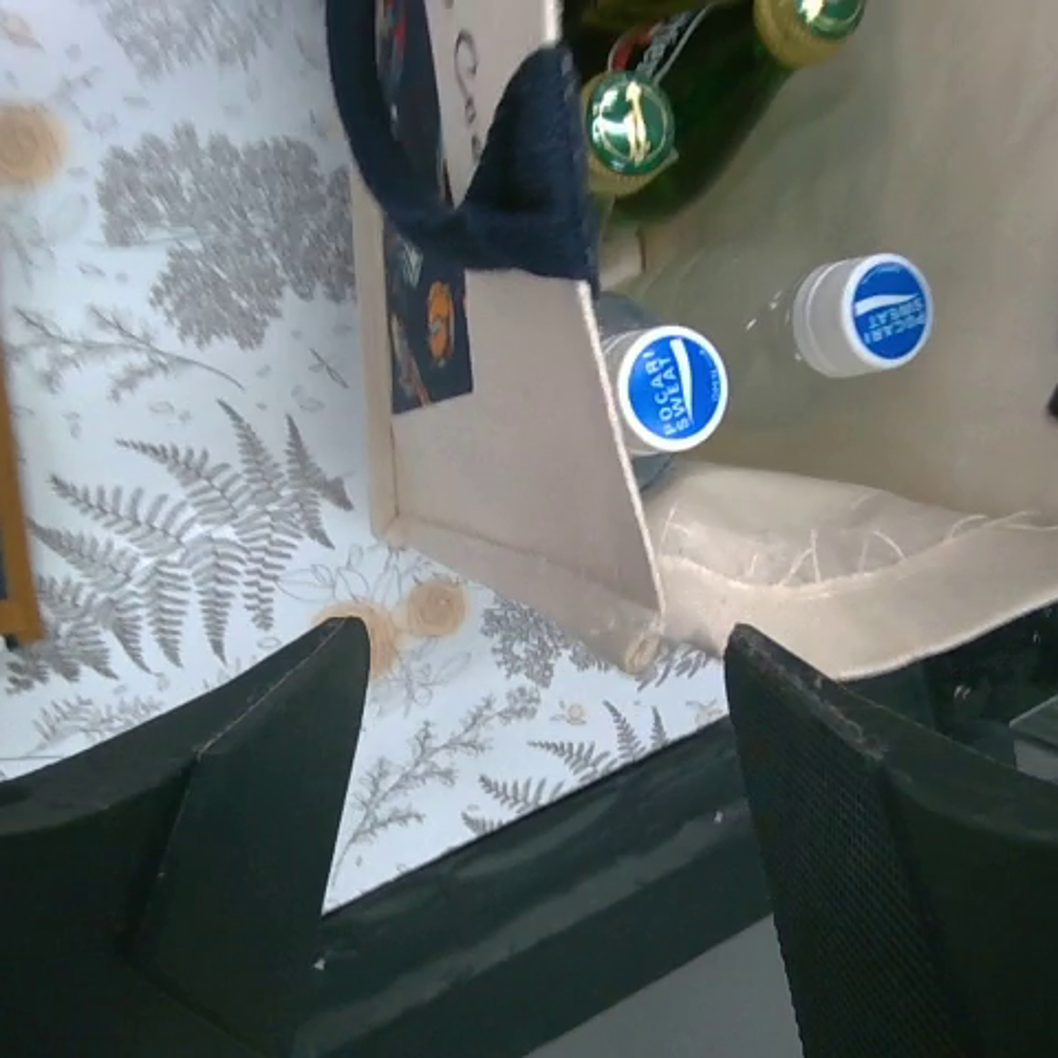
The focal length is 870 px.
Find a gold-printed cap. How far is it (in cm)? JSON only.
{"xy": [801, 45], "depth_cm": 23.3}
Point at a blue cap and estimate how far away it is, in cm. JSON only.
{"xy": [675, 391], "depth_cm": 20.3}
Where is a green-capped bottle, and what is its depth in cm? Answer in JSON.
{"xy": [724, 56], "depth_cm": 26.1}
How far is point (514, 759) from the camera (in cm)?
42.4
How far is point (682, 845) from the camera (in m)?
0.462
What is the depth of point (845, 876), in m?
0.088
